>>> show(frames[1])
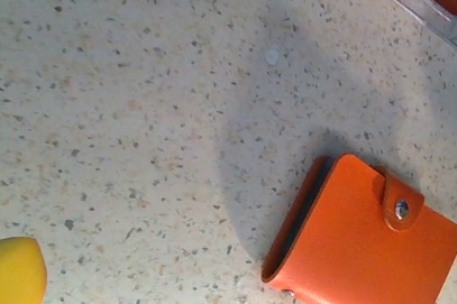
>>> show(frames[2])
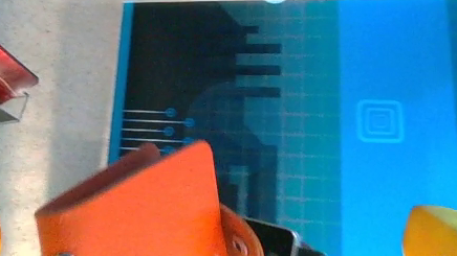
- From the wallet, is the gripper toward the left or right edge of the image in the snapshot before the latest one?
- left
